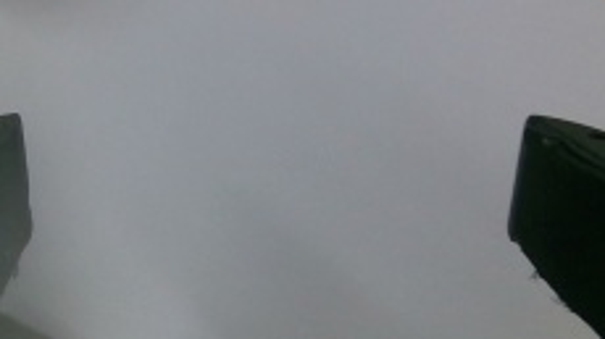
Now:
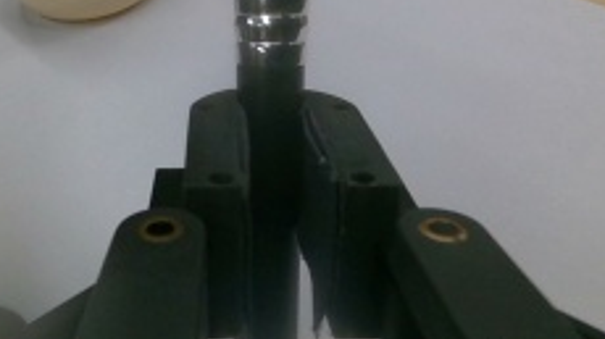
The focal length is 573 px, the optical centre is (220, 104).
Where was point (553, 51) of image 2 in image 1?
[533, 32]
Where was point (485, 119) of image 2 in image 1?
[462, 102]
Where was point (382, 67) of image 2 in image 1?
[361, 38]
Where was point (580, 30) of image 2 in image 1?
[560, 11]
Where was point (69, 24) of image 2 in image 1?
out of view
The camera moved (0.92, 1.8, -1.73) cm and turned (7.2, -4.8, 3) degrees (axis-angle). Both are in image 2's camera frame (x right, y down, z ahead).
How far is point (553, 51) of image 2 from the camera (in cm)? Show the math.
Match in image 1: (533, 32)
Lens distortion: small
Without the rotation = (533, 32) rotated by (-7.2, 4.8, -3) degrees = (592, 84)
Shift in x = 592 - 553 = 39 px
Pixels from centre = 592 - 220 = 372 px
Depth = (focal length × move right - pixels from centre × move ahead) / shift = (573 × 0.92 - 372 × (-1.73)) / 39 = (527.16 - (-643.56)) / 39 = 1170.72 / 39 = 30.0 cm
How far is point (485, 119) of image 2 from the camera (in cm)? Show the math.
Match in image 1: (462, 102)
Lens distortion: small
Without the rotation = (462, 102) rotated by (-7.2, 4.8, -3) degrees = (524, 161)
Shift in y = 161 - 119 = 42 px
Pixels from centre = 161 - 104 = 57 px
Depth = (focal length × move down - pixels from centre × move ahead) / shift = (573 × 1.8 - 57 × (-1.73)) / 42 = (1031.4 - (-98.61)) / 42 = 1130.01 / 42 = 26.9 cm
